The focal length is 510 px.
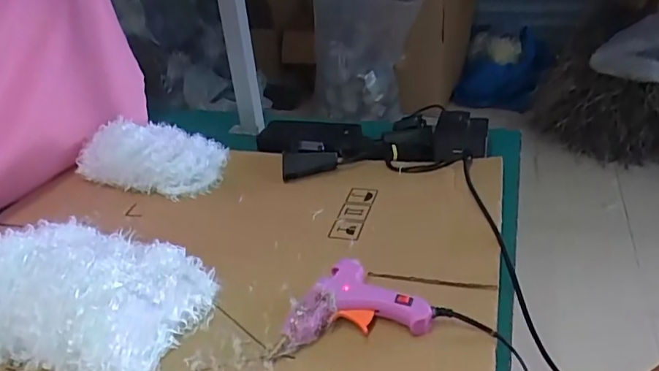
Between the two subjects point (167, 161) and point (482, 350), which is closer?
point (482, 350)

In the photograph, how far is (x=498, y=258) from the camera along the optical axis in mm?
536

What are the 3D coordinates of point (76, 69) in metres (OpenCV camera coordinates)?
(-0.354, -0.163, 0.715)

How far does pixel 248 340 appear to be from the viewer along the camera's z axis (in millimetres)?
464

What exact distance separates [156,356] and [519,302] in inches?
13.89

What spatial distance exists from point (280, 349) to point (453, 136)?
1.384ft

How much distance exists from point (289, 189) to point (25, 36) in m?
0.40

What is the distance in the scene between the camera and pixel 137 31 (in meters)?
2.23

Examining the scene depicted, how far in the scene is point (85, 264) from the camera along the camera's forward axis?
1.513 feet

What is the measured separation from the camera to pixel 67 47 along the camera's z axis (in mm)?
696

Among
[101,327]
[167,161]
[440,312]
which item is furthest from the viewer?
[167,161]

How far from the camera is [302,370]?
0.43 meters

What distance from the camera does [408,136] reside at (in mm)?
777

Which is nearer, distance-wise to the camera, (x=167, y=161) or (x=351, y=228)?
(x=351, y=228)

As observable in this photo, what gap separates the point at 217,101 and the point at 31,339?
2413mm

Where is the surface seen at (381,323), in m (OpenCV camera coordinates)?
(0.048, 0.126, 0.467)

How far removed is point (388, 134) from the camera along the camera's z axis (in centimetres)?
79.4

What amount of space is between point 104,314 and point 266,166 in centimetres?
34.9

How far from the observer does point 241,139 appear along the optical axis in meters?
0.89

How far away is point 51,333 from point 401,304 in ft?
0.98

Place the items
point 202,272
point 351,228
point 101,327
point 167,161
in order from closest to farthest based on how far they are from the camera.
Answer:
point 101,327, point 202,272, point 351,228, point 167,161

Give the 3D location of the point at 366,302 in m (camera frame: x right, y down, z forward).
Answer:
(0.034, 0.108, 0.470)

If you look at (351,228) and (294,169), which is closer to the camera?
(351,228)
